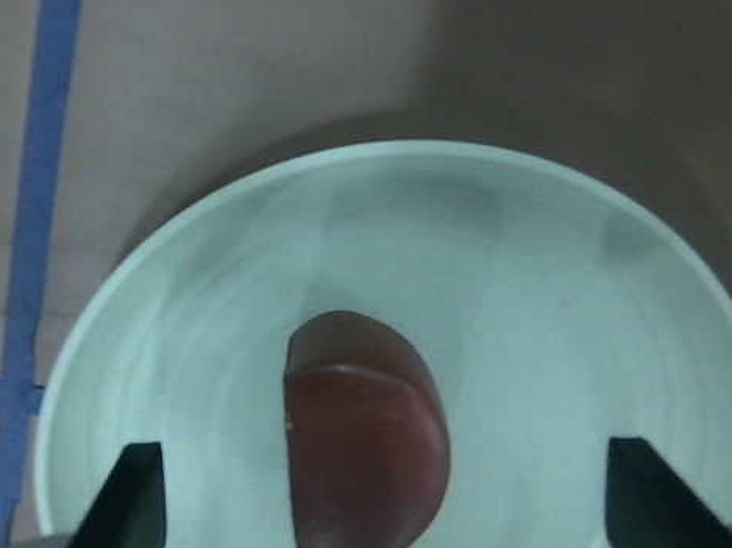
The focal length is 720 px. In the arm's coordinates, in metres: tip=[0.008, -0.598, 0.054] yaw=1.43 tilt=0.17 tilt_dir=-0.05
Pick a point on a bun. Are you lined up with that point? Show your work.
Bun: pixel (366, 437)
Spot straight below the gripper: (374, 418)
Error right in the image ≈ -0.002 m
Error up in the image ≈ -0.005 m
Image right, in the arm's axes = (cos(yaw), sin(yaw)) = (cos(1.43), sin(1.43)) = (0.140, 0.990)
Image up, in the arm's axes = (-sin(yaw), cos(yaw)) = (-0.990, 0.140)
Move = error right * image right + error up * image up = -0.002 * (0.140, 0.990) + (-0.005) * (-0.990, 0.140) = (0.005, -0.003) m
Goal = tip + move = (0.008, -0.598) + (0.005, -0.003) = (0.013, -0.601) m
Length of the move = sqrt(0.005^2 + (-0.003)^2) = 0.006 m
Lined up (within 0.02 m)? 0.006 < 0.02, so yes
